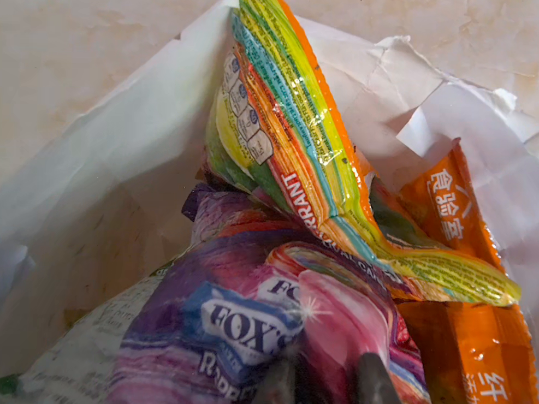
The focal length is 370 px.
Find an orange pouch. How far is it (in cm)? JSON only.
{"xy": [438, 199], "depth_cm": 15.1}
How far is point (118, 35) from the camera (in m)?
0.377
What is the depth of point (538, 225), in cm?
13.9
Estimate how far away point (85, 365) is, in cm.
10.1
